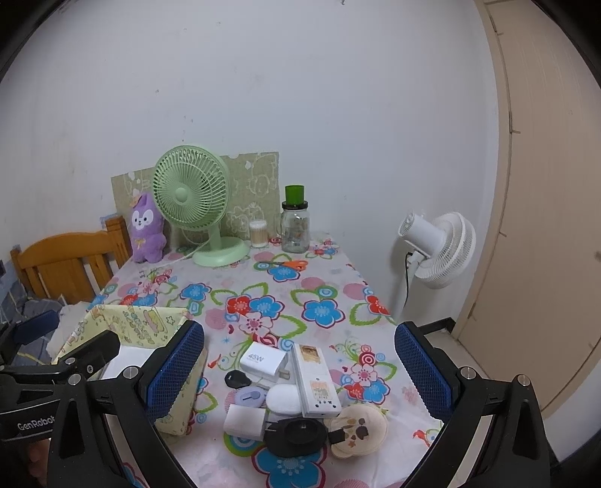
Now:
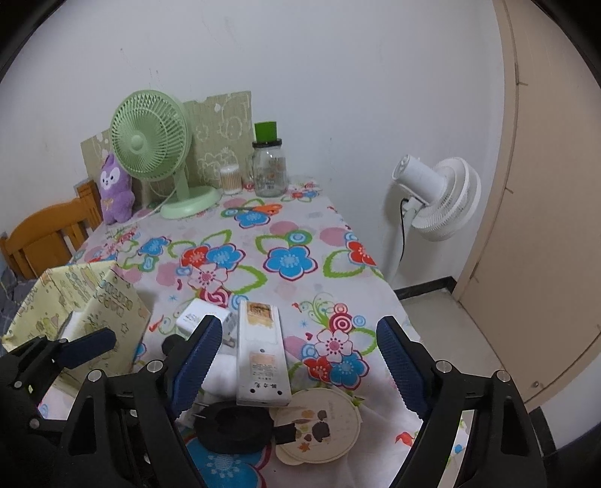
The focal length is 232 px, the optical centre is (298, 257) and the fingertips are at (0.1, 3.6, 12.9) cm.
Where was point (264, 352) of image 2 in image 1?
[319, 380]
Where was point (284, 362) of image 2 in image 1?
[333, 386]
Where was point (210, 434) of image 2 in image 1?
[279, 443]
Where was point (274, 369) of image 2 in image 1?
[327, 391]
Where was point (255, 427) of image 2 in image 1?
[314, 433]
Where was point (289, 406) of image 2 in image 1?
[338, 417]
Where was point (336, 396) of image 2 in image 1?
[370, 408]
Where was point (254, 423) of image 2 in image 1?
[313, 431]
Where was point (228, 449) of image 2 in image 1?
[294, 452]
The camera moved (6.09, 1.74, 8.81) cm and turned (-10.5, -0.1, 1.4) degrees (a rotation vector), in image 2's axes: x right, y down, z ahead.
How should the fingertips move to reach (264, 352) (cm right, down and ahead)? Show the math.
Match in image 1: (319, 380)
Lens distortion: too large to triangulate
Depth ≈ 19.7 cm
Right of the camera ≈ -3.1 cm
Down from the camera ≈ 8.7 cm
From the fingertips = (right, down, depth) − fingertips = (-3.1, 8.7, 19.7) − (0.1, 3.6, 12.9) = (-3.2, 5.1, 6.8) cm
Between the fingers? no
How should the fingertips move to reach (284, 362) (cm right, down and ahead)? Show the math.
Match in image 1: (333, 386)
Lens distortion: too large to triangulate
Depth ≈ 19.5 cm
Right of the camera ≈ -1.3 cm
Down from the camera ≈ 9.6 cm
From the fingertips = (right, down, depth) − fingertips = (-1.3, 9.6, 19.5) − (0.1, 3.6, 12.9) = (-1.4, 6.0, 6.6) cm
Between the fingers? no
